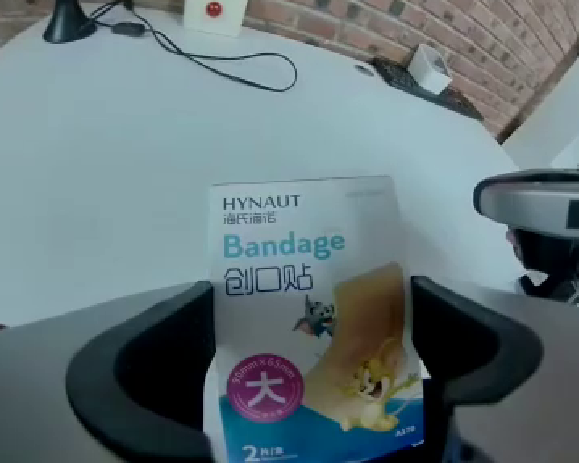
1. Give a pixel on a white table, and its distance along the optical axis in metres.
column 115, row 158, 0.20 m
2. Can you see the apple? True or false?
false
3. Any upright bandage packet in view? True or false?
true
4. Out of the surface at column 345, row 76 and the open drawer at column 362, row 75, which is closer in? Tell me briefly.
I don't see any open drawer in this image.
